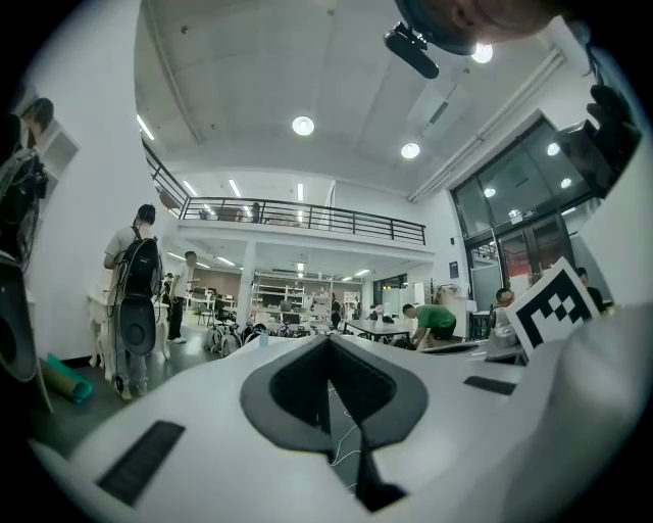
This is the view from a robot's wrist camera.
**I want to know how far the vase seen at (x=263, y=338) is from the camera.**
Around 0.83 meters.

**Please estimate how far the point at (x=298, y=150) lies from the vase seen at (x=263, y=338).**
Close to 5.11 meters.

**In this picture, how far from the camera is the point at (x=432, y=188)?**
I'd estimate 4.04 meters.

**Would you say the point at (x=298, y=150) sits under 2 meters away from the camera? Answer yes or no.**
No.

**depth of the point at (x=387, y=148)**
3.97 meters, roughly.

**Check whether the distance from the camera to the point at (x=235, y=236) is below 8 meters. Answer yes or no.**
Yes.

